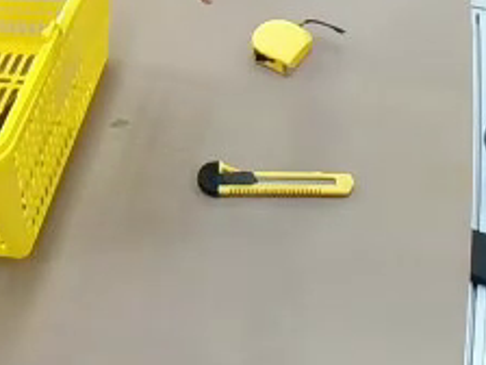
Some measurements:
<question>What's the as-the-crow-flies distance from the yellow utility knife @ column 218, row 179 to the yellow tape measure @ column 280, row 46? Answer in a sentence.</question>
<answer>The straight-line distance between the yellow utility knife @ column 218, row 179 and the yellow tape measure @ column 280, row 46 is 18.3 cm.</answer>
